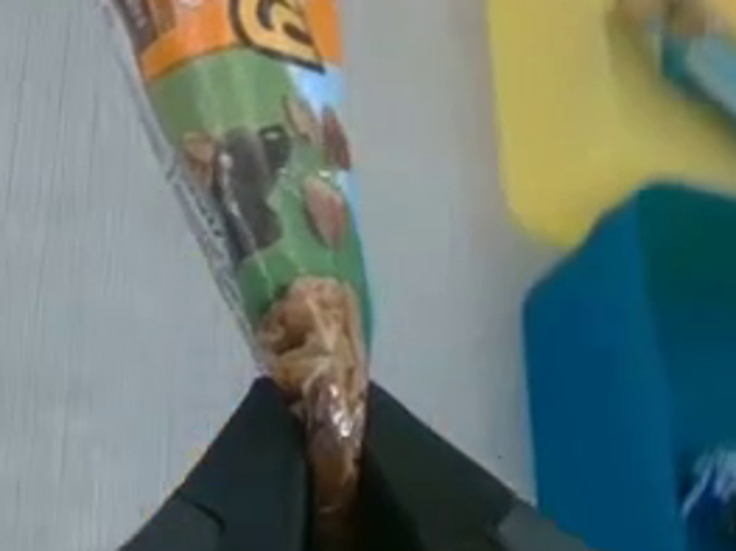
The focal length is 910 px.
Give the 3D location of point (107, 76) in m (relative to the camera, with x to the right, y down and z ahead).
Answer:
(-0.087, -0.066, 0.297)

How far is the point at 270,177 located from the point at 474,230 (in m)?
0.253

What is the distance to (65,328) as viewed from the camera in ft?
0.852

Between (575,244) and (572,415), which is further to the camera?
(575,244)

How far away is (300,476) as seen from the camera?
0.259ft

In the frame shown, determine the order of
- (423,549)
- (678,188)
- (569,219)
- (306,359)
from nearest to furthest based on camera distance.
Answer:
(423,549), (306,359), (678,188), (569,219)

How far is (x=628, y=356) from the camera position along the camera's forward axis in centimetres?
27.6

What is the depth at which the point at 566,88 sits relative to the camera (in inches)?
12.81

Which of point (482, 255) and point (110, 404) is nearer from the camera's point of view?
point (110, 404)

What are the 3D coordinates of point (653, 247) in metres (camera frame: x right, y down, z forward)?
(0.094, -0.009, 0.326)

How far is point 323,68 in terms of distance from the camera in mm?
100

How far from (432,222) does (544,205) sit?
3.9 cm

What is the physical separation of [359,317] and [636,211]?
0.209 meters

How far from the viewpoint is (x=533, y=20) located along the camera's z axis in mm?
350

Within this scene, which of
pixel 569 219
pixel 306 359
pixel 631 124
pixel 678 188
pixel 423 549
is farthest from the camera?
pixel 631 124

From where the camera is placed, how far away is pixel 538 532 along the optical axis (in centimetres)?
7.2

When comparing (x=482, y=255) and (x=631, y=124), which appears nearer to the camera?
(x=482, y=255)

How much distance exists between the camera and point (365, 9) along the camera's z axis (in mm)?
358

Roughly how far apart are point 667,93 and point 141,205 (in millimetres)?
242

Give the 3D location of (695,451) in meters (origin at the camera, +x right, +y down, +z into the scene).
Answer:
(0.116, 0.064, 0.349)

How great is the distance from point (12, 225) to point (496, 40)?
0.208 metres

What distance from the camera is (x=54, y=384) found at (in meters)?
0.252

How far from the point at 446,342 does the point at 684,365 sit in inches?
3.96
